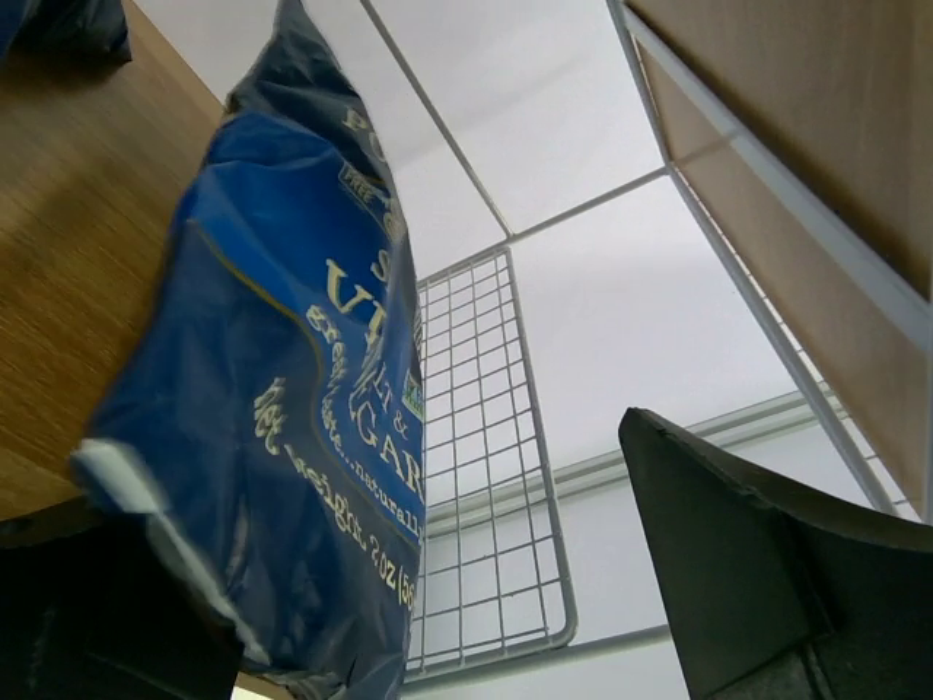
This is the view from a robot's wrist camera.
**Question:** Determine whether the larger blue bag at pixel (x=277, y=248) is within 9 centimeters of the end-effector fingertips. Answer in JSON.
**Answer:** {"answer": true}

